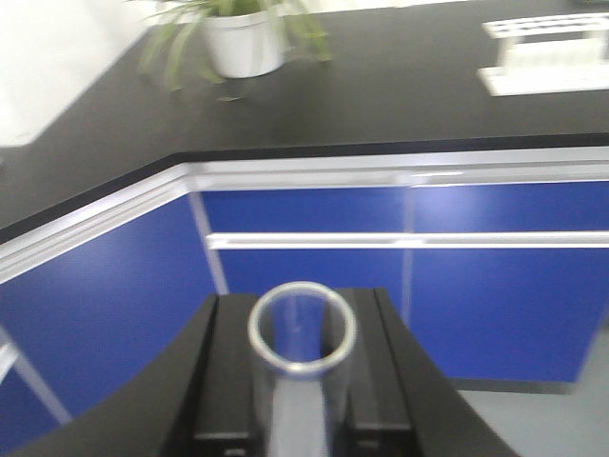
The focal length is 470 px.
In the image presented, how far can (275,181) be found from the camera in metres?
0.815

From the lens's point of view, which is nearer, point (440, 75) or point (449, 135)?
point (449, 135)

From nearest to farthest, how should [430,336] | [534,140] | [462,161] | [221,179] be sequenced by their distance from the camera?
[534,140], [462,161], [221,179], [430,336]

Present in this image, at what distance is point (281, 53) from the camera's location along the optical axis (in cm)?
100.2

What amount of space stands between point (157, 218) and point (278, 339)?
30.17 inches

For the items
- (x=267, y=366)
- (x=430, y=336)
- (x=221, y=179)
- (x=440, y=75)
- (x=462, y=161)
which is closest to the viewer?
(x=267, y=366)

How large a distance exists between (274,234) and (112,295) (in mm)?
312

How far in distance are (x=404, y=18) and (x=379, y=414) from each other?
123.3 centimetres

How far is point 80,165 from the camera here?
30.07 inches

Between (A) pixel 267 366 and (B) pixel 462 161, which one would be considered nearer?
(A) pixel 267 366

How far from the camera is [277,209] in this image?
86.6 cm

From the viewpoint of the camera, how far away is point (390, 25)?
45.01 inches

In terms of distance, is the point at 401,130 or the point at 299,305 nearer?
the point at 299,305

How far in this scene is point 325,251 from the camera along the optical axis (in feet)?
3.026

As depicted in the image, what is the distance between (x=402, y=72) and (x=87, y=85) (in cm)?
66.3

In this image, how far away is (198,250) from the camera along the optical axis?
36.57 inches

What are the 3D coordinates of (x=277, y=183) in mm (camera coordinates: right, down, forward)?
(-30, -43, 816)

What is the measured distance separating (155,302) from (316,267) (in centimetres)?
32.4

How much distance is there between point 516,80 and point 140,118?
67.3cm

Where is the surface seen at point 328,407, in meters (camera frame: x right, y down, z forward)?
(0.006, 0.036, 0.086)

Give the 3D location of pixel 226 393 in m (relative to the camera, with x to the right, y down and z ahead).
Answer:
(-0.013, 0.035, 0.088)

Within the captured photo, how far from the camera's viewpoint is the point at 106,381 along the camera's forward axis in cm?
93.3

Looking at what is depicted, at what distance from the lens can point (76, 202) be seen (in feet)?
2.321
